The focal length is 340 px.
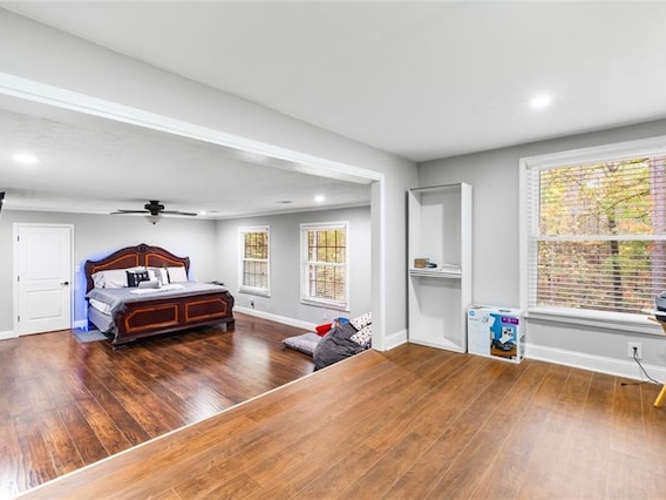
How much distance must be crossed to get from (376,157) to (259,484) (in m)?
3.11

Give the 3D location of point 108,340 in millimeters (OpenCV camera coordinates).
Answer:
(-4038, 1631, 6020)

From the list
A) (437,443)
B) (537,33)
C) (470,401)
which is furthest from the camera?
(470,401)

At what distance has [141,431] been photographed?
3.01m

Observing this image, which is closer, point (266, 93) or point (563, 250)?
point (266, 93)

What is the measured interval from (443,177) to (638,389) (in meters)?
2.73

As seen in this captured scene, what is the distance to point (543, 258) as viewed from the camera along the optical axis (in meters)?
3.62

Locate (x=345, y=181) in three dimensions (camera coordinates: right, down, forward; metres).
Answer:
(0.14, -0.79, 3.88)

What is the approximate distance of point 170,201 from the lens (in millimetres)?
6087

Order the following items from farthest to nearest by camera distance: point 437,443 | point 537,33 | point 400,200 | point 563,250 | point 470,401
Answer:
point 400,200 → point 563,250 → point 470,401 → point 437,443 → point 537,33

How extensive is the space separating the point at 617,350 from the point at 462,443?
6.99 feet

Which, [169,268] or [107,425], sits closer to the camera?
[107,425]

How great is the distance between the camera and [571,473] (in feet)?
5.92

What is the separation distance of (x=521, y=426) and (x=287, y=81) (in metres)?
2.75

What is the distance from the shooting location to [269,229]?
8277 millimetres

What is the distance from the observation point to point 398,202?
4.08m

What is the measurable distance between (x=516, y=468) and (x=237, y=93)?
2848 mm

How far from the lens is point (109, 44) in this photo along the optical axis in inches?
67.9

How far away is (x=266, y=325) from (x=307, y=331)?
101 centimetres

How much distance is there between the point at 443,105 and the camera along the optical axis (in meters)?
2.56

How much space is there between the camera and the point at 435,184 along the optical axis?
167 inches

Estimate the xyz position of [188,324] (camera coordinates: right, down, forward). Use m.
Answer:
(-2.77, 1.42, 6.41)

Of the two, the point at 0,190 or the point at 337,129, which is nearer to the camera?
the point at 337,129
